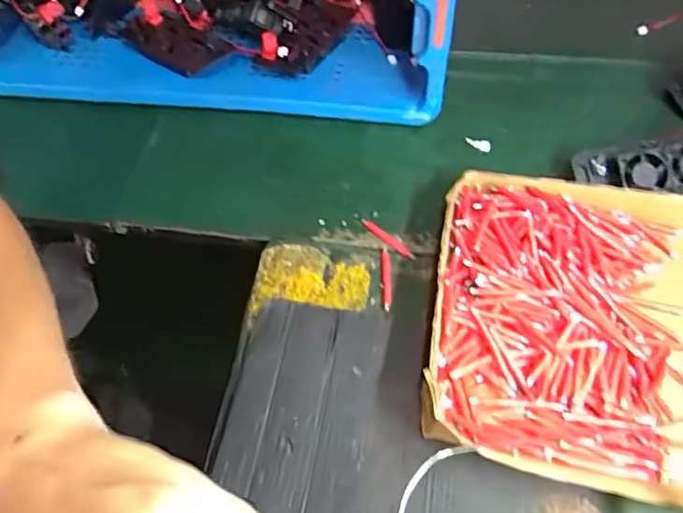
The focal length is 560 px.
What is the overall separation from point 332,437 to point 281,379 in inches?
2.34

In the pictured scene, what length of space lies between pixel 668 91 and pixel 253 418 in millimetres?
507

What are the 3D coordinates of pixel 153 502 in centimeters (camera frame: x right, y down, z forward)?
(-7.4, 9.7, 22.1)

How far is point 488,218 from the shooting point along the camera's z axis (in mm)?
449

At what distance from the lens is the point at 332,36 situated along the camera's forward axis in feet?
1.968

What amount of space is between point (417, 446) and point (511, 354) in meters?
0.091

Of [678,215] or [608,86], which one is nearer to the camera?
[678,215]

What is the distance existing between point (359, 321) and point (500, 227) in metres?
0.134

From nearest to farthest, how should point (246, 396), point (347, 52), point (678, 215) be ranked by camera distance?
point (246, 396), point (678, 215), point (347, 52)

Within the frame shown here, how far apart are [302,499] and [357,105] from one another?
36.4 cm

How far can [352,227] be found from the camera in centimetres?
49.6

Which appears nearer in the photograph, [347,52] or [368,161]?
[368,161]

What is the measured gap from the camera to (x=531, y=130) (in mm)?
549

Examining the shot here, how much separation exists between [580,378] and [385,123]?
311 mm

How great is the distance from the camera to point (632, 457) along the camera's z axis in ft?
1.141

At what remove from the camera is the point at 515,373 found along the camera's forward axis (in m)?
0.384

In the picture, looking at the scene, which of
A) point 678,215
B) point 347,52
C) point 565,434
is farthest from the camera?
point 347,52

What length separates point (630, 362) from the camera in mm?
384

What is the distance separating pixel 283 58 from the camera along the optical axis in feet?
1.864

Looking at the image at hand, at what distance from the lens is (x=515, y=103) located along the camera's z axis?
1.864ft

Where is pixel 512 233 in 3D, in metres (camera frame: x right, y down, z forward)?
(0.135, -0.018, 0.440)

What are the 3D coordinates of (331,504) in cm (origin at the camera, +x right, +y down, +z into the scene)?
(-0.6, 16.2, 36.6)

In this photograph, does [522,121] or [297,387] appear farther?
[522,121]
